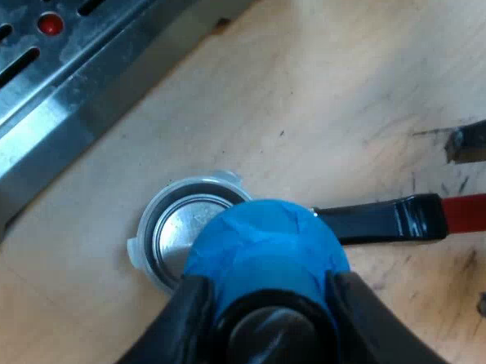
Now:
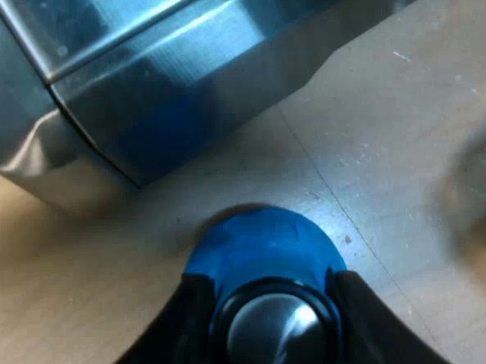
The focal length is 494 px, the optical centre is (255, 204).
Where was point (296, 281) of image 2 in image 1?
moved
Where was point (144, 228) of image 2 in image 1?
out of view
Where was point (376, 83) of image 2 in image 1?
[67, 226]
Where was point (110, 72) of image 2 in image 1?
out of view
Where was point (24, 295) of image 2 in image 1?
out of view
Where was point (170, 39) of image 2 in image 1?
out of view
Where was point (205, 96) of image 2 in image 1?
out of view
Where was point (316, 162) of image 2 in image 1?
[38, 288]
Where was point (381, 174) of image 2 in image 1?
[85, 281]
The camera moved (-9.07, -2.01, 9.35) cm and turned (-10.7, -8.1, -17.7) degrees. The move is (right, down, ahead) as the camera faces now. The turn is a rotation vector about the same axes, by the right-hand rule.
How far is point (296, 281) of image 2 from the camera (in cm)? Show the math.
Same point in image 1: it moved, so can't triangulate
Depth ≈ 9.6 cm
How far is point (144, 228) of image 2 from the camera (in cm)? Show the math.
Same point in image 1: out of view, so can't triangulate
Depth ≈ 15.5 cm
